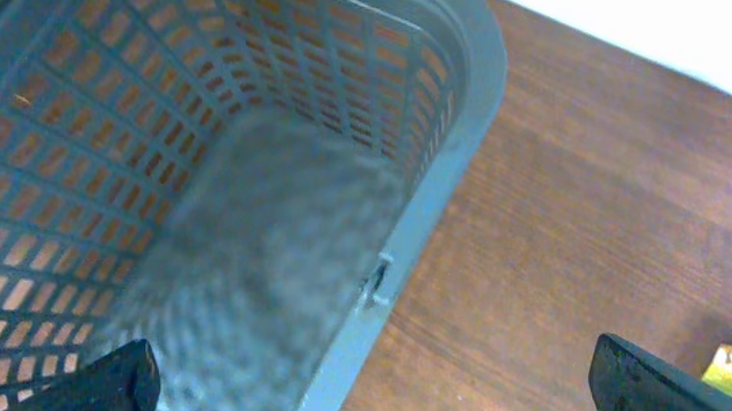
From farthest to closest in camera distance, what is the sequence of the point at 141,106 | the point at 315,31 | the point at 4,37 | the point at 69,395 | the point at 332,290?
1. the point at 332,290
2. the point at 141,106
3. the point at 315,31
4. the point at 4,37
5. the point at 69,395

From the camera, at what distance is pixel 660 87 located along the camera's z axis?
0.505m

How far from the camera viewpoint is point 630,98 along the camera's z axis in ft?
1.662

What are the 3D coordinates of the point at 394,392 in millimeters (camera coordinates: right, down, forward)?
(29, 193, 452)

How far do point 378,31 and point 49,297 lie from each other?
353mm

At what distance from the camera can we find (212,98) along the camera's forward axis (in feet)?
1.504

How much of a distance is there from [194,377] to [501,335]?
317 millimetres

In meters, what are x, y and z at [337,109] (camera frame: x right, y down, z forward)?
(-0.028, -0.096, 0.440)

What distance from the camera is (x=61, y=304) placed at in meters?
0.408

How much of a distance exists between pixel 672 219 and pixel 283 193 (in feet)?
1.396

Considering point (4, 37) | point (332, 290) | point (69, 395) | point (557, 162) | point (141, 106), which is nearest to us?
point (69, 395)

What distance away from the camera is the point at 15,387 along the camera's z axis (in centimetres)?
37.6

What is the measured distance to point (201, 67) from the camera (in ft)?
1.393

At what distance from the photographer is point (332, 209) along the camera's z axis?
47.9cm

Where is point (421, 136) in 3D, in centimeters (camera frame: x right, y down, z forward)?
(4.7, -5.8, 36.8)

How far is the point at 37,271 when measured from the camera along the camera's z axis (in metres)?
0.355

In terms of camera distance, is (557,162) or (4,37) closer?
(4,37)

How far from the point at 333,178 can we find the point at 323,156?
0.028 meters

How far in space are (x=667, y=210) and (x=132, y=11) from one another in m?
0.536

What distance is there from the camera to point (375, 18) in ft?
0.892

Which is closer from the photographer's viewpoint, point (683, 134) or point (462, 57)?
point (462, 57)

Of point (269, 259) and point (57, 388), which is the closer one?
point (57, 388)

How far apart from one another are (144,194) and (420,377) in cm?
33.3
